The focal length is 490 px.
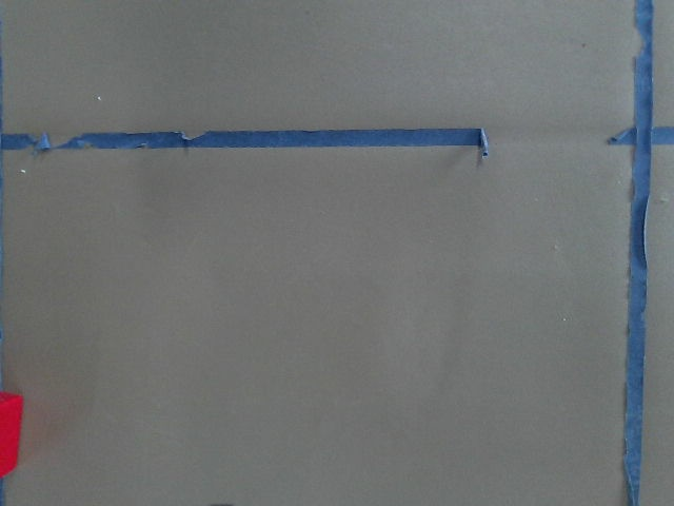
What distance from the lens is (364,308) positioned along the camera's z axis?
11.71 inches

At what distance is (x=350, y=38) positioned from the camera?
0.967 ft

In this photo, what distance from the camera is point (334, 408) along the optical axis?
30.0 cm

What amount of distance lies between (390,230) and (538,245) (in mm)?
88

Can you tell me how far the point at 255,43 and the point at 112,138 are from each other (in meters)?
0.108

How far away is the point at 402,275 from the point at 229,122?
143 millimetres

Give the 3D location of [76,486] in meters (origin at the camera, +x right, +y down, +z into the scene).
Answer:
(-0.170, 0.152, 0.314)

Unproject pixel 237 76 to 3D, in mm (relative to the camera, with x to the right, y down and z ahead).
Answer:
(-62, -108, 300)

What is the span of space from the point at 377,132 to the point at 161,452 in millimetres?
242

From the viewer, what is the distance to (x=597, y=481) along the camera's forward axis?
11.35 inches

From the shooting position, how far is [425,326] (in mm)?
295

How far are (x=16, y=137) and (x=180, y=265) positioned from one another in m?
0.136

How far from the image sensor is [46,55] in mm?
310

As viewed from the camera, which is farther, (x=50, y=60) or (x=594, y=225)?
(x=50, y=60)

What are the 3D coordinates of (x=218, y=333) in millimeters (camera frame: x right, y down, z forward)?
(-75, 51, 305)

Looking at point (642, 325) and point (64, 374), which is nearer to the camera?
point (642, 325)

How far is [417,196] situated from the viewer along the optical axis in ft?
0.963

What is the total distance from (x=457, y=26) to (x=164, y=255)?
0.743 feet

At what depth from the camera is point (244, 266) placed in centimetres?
30.3

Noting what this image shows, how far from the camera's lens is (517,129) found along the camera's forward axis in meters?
0.288

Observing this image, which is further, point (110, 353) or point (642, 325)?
point (110, 353)
